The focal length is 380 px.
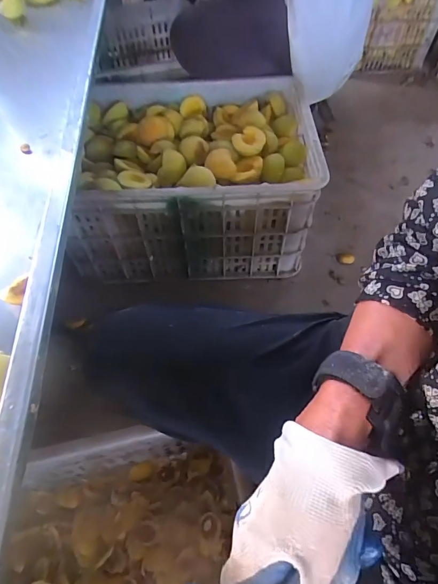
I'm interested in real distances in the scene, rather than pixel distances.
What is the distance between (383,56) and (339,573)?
205.2 centimetres

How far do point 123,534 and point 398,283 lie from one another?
1.538ft

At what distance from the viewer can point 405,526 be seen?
28.6cm

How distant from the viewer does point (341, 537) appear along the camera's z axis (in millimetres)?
208

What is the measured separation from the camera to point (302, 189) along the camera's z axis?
67.8cm

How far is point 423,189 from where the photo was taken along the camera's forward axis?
11.38 inches

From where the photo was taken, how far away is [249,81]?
910mm

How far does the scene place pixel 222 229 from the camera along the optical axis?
77.2 centimetres

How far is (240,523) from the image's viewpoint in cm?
23.4

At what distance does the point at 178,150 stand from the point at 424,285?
64.0 cm

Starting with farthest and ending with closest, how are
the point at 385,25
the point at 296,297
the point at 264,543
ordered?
1. the point at 385,25
2. the point at 296,297
3. the point at 264,543

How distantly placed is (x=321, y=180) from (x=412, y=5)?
1.443 meters

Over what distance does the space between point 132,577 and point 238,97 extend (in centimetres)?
99.3

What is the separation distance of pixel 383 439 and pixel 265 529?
8.9 centimetres

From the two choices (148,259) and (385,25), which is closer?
(148,259)

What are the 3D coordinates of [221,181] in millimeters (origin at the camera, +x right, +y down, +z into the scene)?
(5, -215, 735)

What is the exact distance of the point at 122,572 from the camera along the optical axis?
1.567 ft

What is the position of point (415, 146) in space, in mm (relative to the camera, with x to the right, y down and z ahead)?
(679, -504, 1305)

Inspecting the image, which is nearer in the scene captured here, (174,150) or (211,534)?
(211,534)

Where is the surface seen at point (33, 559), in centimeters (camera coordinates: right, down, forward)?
(-25.0, 36.1, 51.1)

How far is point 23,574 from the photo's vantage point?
49.9 cm

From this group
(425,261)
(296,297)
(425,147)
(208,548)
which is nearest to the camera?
(425,261)

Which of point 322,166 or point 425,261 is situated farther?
point 322,166
